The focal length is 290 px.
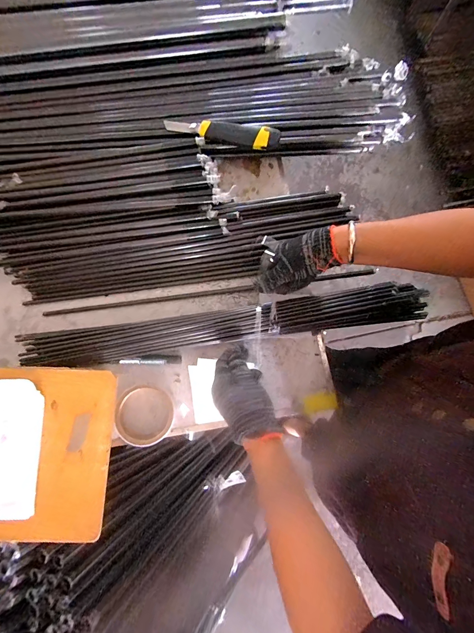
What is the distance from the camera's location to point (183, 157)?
49.4cm

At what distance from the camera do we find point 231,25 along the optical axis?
1.811ft

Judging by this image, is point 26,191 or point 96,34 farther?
point 96,34

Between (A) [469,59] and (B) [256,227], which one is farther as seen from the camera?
(A) [469,59]

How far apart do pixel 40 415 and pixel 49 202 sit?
1.139 ft

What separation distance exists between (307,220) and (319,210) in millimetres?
27

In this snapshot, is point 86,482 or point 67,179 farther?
point 67,179

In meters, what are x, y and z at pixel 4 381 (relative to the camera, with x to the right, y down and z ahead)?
(-0.289, 0.081, 0.360)

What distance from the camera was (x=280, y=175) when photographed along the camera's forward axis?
1.865ft

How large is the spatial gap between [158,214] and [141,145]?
0.439 feet

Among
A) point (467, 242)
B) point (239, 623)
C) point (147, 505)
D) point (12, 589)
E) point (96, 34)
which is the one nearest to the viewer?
point (467, 242)

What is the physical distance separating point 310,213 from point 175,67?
0.390 metres

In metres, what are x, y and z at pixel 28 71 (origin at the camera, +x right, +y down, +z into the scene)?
(-0.408, -0.477, 0.565)

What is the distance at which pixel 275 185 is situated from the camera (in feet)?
1.830

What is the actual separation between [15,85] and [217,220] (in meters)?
0.495

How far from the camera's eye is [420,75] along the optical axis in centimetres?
143.8

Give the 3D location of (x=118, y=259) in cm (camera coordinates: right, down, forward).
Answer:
(-20.5, -9.9, 50.1)

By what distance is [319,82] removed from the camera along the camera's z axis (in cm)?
54.9

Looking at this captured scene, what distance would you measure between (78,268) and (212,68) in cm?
46.1

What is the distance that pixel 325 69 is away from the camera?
1.826 feet

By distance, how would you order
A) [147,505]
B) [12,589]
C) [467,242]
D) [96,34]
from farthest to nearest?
[147,505], [96,34], [12,589], [467,242]

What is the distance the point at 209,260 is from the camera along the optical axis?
1.666ft

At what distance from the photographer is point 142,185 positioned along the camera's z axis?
48.6 centimetres
